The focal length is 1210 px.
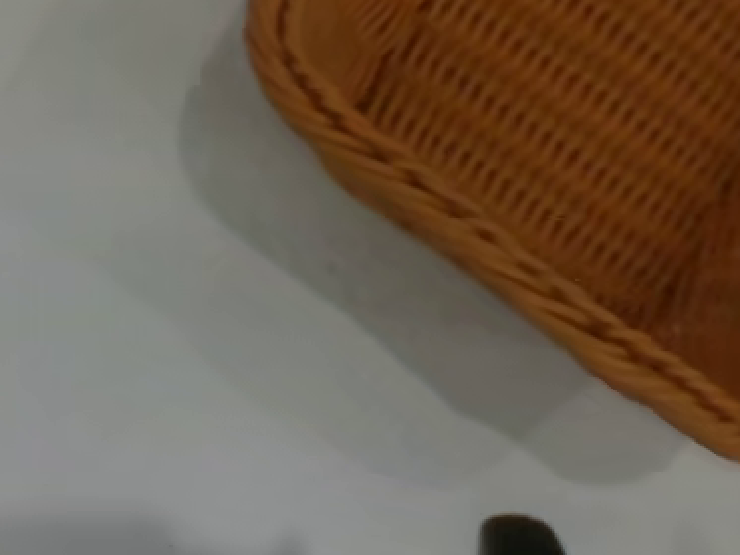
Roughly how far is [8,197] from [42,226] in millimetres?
14

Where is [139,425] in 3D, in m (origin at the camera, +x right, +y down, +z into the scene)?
(-0.071, 0.046, 0.371)

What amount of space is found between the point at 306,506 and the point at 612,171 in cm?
15.3

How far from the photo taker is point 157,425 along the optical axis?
37.2 centimetres

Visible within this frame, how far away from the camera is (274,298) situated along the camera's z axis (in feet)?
1.282

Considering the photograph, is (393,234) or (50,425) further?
(393,234)

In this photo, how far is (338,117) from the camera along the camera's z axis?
30.7cm

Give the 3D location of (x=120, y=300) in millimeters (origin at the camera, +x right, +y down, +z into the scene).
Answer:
(-78, 7, 379)

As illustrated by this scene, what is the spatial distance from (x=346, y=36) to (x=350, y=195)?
0.054 meters

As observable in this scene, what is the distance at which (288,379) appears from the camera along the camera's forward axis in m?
0.385

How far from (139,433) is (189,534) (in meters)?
0.035

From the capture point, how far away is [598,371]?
12.22 inches

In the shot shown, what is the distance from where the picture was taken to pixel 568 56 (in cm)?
42.4

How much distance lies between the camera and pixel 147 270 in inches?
15.09

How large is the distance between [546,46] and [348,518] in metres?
0.174

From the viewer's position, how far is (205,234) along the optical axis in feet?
1.281

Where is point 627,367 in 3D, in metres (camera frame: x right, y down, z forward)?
(0.065, 0.023, 0.308)

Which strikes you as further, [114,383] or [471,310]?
[471,310]

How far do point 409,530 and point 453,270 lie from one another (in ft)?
0.287

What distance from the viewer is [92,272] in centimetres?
37.9

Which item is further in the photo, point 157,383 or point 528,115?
point 528,115
